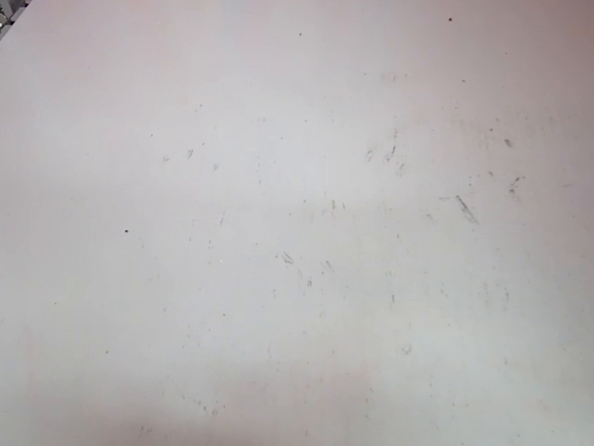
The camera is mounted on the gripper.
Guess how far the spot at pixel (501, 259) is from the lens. About 8.8 in
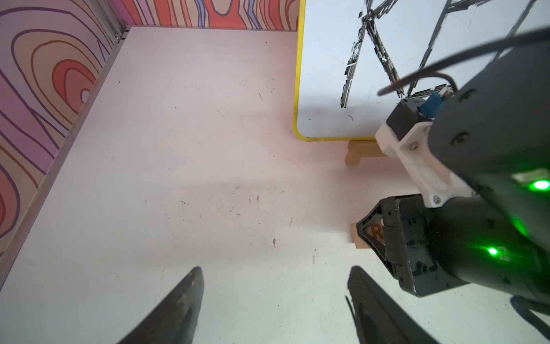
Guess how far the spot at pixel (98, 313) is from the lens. About 8.6 in
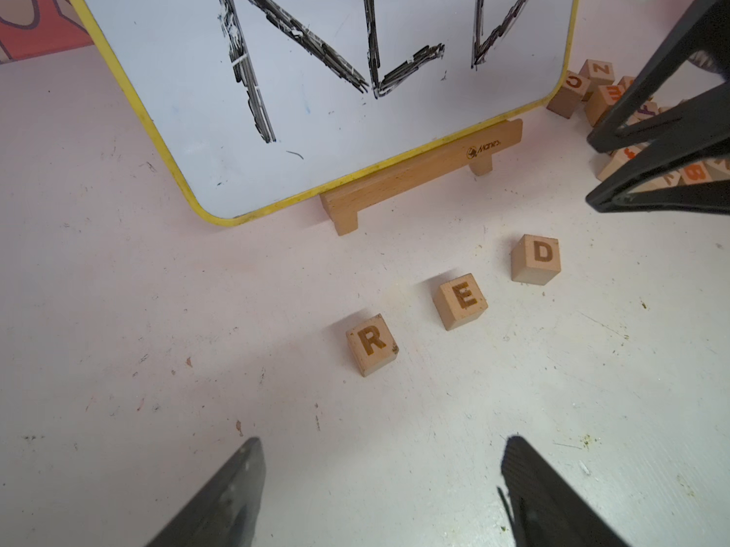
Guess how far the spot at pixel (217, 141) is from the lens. About 8.6 in
